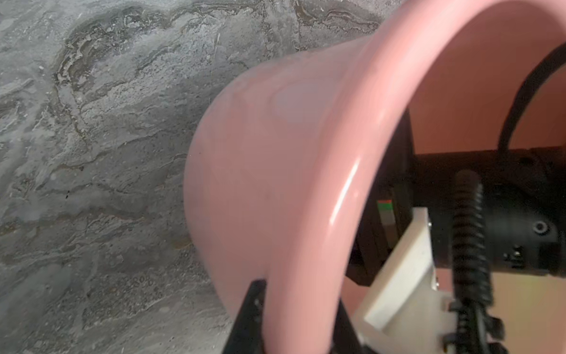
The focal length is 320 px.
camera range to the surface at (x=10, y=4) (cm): 27.3
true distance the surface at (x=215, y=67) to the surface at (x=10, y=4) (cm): 18.2
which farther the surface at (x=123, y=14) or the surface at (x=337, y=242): surface at (x=123, y=14)
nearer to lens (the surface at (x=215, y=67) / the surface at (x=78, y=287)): surface at (x=78, y=287)
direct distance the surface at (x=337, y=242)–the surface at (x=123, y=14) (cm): 31.1
